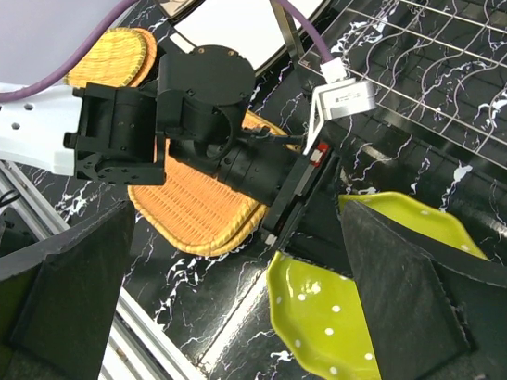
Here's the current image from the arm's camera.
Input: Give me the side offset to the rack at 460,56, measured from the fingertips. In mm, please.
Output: Best guess: 284 millimetres right.
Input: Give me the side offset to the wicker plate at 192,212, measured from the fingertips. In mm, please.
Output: Best guess: 63 millimetres left.
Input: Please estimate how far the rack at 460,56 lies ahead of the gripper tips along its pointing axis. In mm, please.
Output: 320 millimetres ahead.
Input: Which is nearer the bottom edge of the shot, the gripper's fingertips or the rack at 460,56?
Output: The gripper's fingertips are closer to the bottom edge than the rack at 460,56.
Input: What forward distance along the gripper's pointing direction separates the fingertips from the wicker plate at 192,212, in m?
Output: 0.178 metres along the approach axis.
